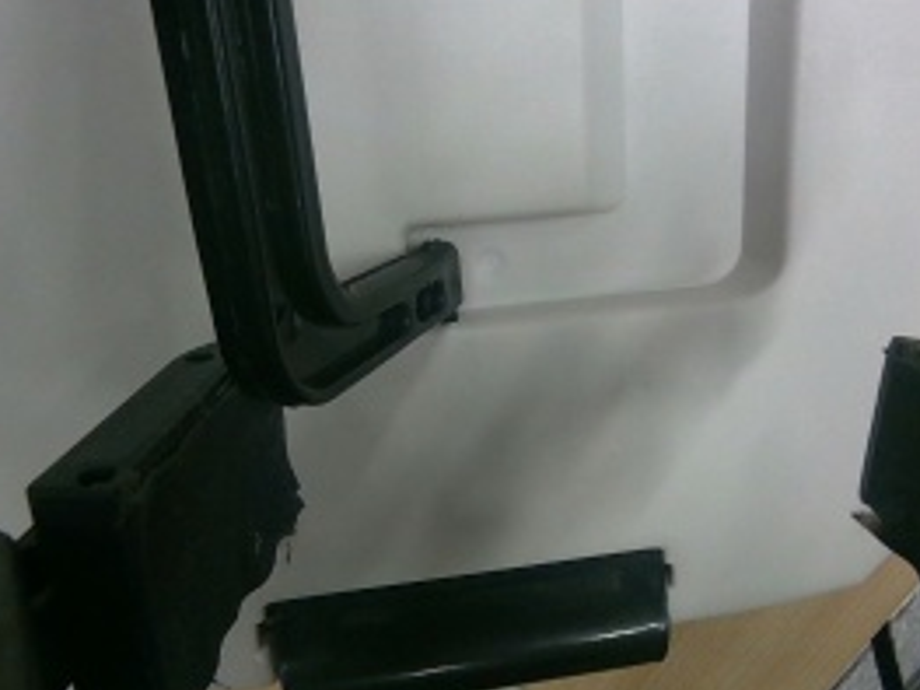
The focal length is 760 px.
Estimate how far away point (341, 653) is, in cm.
13.3
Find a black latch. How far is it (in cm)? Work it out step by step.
Position in the image: (466, 632)
Opposite edges: (275, 663), (665, 601)
Size in the image = sqrt((665 - 275)^2 + (663 - 601)^2) = 395 px
Physical size ≈ 7.0 cm
Distance = focal length * physical size / size in the image = 760 * 7.0 / 395 = 13.5 cm
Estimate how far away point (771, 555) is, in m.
0.144
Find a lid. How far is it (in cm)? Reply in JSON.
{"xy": [606, 127], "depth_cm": 11.9}
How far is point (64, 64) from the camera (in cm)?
10.4
